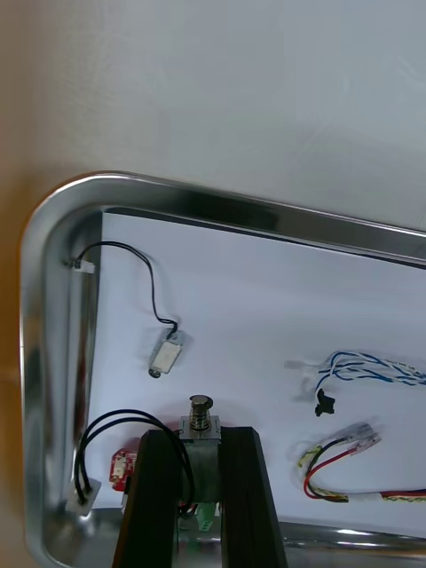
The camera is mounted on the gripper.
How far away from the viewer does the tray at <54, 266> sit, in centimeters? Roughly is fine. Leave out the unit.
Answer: 14
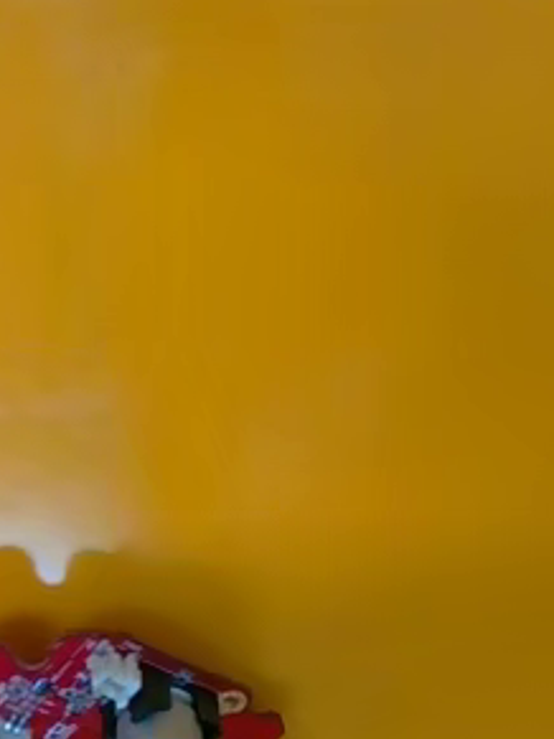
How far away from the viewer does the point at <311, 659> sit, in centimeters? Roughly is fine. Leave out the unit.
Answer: 19
